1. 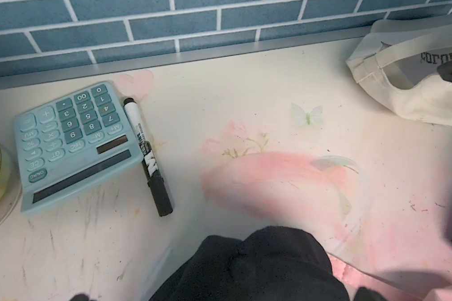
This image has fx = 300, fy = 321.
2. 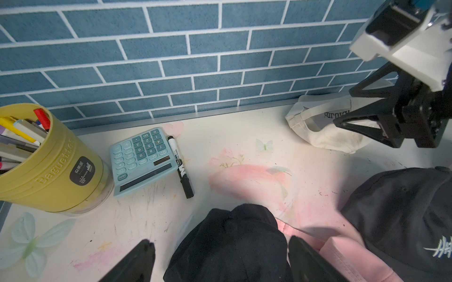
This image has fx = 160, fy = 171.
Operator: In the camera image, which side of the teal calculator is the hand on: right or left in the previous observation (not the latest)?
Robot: Right.
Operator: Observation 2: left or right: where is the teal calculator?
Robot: Left.
